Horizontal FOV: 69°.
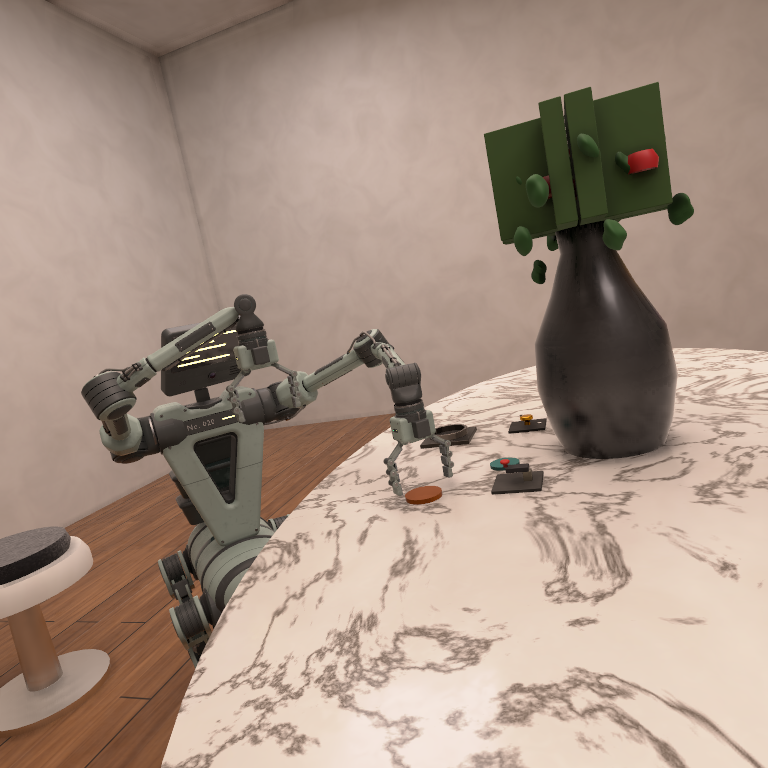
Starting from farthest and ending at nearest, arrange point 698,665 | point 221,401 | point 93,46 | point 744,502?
point 93,46, point 221,401, point 744,502, point 698,665

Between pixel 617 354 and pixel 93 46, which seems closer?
pixel 617 354

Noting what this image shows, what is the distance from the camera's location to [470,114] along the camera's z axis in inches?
203.46

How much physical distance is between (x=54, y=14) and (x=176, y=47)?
133.0cm

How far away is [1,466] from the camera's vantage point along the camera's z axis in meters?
3.836

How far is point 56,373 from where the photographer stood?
433.3cm

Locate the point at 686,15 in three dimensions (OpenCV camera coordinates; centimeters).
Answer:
(244.1, -297.3, 451.9)

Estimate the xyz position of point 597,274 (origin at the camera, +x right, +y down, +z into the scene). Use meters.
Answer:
(0.447, -0.229, 1.173)

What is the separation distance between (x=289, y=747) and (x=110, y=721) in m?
1.724

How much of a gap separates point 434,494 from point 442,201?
4.693 meters

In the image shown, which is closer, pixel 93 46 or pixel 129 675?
pixel 129 675

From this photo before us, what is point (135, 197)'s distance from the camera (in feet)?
17.720

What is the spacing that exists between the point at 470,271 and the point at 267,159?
2449 millimetres

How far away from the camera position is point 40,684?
6.763ft

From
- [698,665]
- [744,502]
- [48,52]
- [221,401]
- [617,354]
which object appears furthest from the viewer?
[48,52]

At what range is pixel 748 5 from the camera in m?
4.385

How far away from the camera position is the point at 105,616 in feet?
8.699

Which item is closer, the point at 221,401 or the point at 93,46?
the point at 221,401

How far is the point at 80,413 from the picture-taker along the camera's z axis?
4.487 m

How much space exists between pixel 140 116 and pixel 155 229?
3.778 ft

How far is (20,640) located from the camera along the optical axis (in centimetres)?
203.6

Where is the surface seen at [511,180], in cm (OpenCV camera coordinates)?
(26.3, -42.0, 115.6)

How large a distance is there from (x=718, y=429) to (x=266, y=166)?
557.3 centimetres
